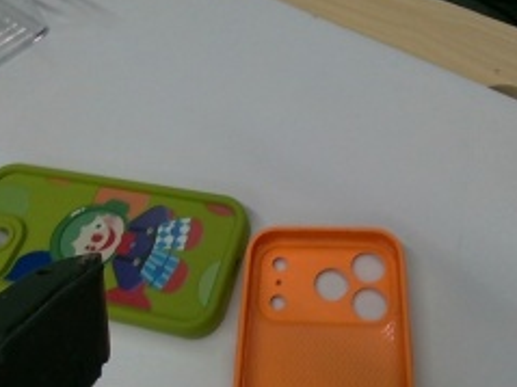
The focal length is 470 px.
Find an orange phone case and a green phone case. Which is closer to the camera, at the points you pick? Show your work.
Orange phone case: pixel (325, 385), depth ≈ 20.4 cm
Green phone case: pixel (96, 243), depth ≈ 23.6 cm
Comparison: 20.4 < 23.6
Answer: orange phone case
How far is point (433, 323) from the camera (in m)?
0.214
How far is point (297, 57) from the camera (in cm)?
31.3
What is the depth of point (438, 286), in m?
0.223
